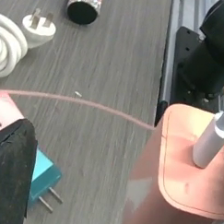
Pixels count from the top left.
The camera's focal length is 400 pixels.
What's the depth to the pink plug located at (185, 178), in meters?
around 0.125 meters
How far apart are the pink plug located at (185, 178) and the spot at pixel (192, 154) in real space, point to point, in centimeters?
around 1.0 centimeters
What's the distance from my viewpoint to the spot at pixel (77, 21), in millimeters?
around 503 millimeters
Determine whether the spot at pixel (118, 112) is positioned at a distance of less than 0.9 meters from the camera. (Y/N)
Y
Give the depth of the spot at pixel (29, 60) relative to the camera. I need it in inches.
around 17.2 inches
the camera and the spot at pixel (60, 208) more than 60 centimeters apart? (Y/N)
N
